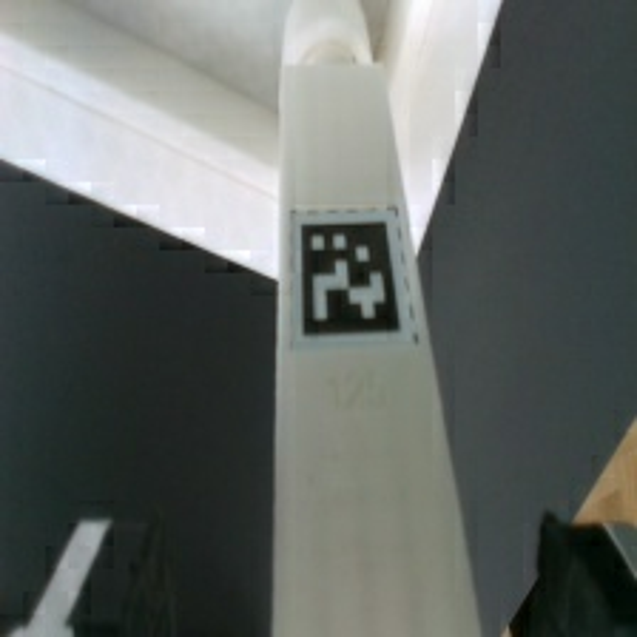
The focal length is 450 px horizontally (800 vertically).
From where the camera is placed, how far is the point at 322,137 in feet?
0.39

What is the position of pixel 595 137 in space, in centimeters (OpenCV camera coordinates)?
(11.9, -4.3, 19.7)

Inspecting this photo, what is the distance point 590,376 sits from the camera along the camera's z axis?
25.0cm

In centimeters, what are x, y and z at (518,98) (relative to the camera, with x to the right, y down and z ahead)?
(8.2, -5.1, 18.9)

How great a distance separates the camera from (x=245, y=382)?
0.792ft

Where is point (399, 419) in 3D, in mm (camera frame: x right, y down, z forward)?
(14, 11, 82)

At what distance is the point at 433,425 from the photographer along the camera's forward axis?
8.2 cm

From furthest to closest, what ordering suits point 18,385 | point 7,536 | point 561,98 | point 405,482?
point 7,536 > point 18,385 > point 561,98 > point 405,482

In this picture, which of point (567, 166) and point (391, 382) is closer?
point (391, 382)

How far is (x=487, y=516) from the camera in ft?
0.96

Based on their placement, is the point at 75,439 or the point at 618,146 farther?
the point at 75,439

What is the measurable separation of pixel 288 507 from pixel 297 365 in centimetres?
1.8

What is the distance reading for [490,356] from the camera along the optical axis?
0.24m

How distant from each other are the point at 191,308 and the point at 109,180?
65 millimetres

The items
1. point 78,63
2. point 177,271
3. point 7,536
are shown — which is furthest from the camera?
point 7,536

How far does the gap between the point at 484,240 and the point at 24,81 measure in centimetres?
18.9

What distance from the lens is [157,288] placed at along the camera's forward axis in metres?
0.22

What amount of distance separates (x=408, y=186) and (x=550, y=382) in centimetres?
13.5

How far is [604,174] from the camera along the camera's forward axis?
0.669 feet

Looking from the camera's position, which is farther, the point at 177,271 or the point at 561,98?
the point at 177,271

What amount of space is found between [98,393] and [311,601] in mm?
209

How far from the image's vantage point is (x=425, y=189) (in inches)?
6.57

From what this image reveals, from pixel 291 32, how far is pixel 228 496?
173mm
